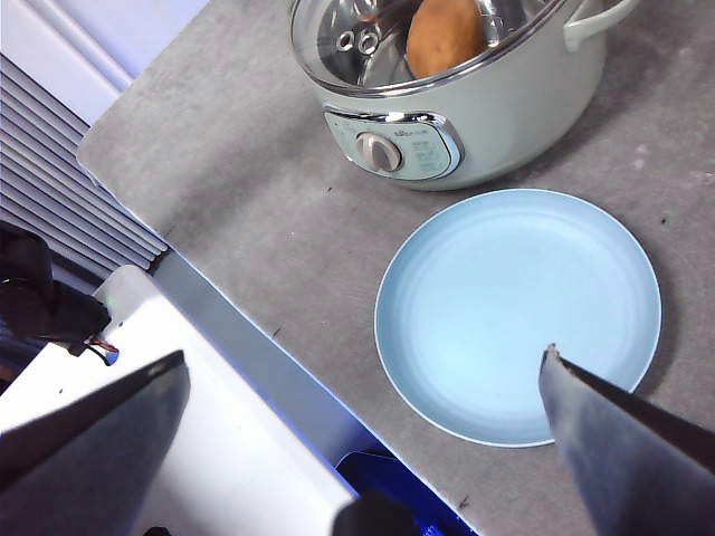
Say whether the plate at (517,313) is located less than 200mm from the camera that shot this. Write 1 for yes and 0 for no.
0
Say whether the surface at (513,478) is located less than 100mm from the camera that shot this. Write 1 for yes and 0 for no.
0
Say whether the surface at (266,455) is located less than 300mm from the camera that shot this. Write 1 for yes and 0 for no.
0
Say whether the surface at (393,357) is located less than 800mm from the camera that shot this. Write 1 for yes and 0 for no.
1
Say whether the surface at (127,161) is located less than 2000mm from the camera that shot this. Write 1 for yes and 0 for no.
1
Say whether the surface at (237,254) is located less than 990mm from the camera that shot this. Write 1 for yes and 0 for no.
1
